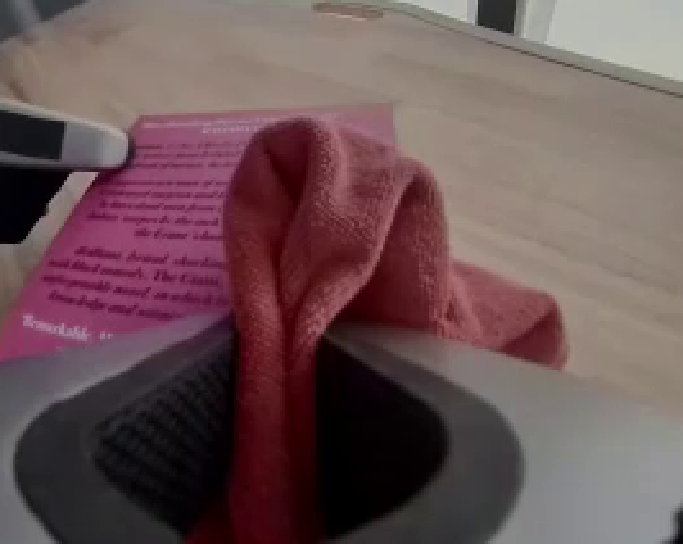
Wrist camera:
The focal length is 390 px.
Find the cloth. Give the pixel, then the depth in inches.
(306, 227), 3.8 inches
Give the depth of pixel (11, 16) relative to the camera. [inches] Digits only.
36.6
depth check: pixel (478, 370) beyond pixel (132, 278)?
no
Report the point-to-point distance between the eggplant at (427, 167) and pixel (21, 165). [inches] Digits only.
eggplant not visible
